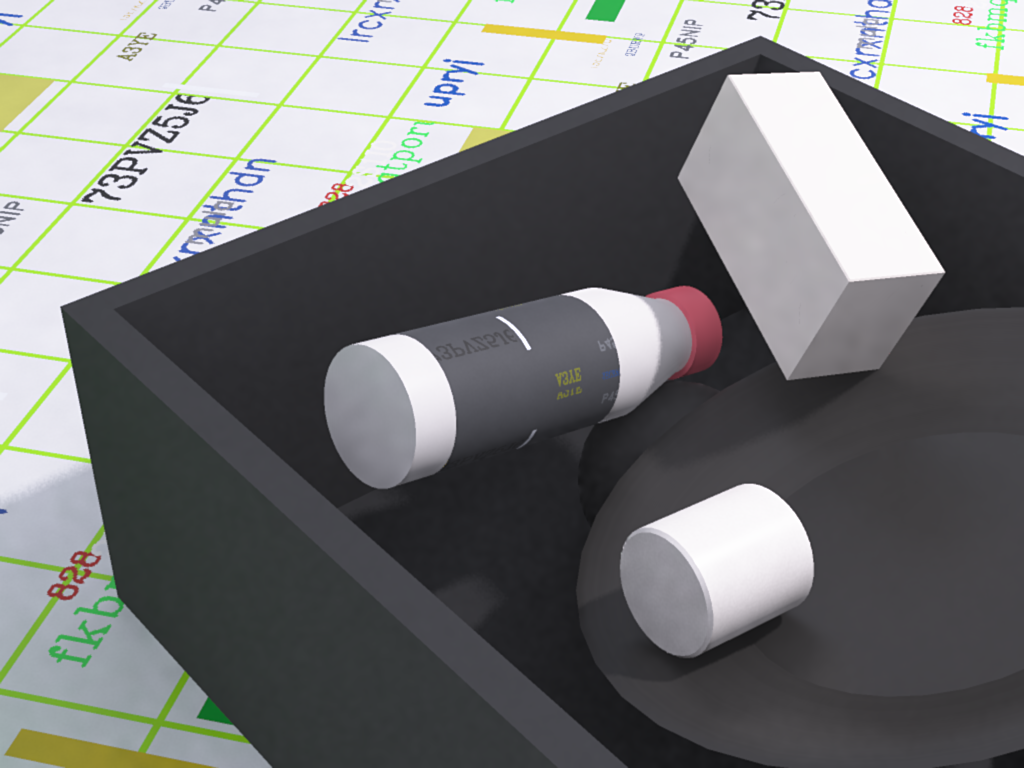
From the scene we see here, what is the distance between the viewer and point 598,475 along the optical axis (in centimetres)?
58.3

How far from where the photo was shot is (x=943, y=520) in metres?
0.516

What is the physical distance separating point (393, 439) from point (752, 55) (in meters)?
0.251

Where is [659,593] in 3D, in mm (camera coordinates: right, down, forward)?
(40, 57, 485)

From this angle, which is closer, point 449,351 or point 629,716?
point 449,351

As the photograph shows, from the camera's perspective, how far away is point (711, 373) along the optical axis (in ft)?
2.323

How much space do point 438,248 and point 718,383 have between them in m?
0.146

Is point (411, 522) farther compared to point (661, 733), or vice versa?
point (411, 522)

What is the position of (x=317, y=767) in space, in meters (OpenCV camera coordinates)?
(-0.056, 0.111, 0.514)

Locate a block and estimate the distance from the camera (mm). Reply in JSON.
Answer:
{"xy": [807, 225], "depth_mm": 539}

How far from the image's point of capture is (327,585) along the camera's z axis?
0.455 meters

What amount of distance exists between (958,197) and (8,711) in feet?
1.201

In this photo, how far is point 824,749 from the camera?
17.19 inches

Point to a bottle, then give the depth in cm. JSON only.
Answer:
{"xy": [509, 378], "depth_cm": 52.5}

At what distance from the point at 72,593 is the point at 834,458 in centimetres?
26.5

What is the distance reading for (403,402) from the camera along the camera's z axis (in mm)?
504

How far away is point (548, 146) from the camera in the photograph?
2.056 ft

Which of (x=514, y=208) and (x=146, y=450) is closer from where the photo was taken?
(x=146, y=450)

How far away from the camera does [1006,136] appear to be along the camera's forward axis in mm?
871
